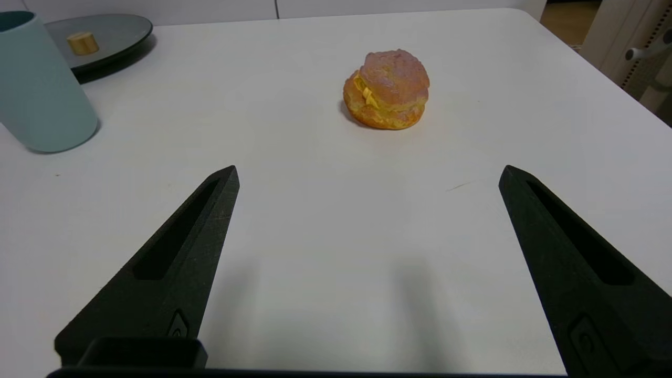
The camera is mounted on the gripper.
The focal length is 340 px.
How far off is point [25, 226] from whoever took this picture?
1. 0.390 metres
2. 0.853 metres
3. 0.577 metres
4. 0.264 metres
4
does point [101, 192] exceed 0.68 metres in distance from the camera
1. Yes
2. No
2
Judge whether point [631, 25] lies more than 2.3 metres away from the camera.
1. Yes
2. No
2
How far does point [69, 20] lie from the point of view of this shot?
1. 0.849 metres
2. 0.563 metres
2
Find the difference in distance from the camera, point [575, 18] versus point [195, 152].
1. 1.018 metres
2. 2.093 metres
2
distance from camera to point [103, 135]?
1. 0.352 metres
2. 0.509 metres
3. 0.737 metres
1
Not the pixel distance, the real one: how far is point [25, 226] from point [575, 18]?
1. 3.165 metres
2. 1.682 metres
1
